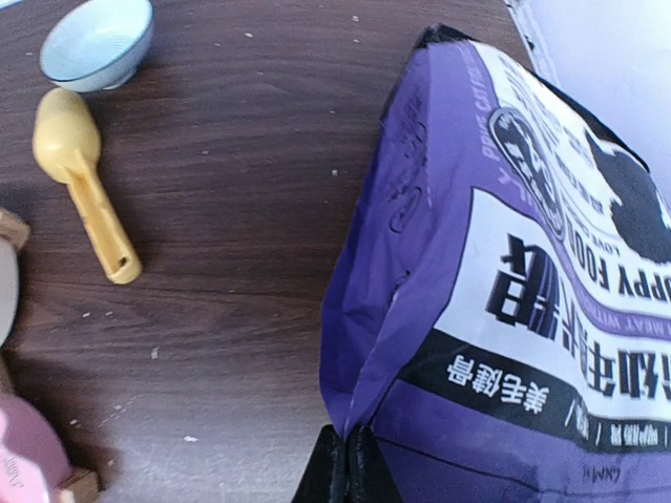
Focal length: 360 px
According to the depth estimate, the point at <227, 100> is 28.1 cm from the camera.
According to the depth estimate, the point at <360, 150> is 28.7 cm from the camera.
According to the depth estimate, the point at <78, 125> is 22.7 cm from the camera.
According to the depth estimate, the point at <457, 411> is 9.6 cm from the camera.
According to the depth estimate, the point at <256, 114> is 28.1 cm from the camera.
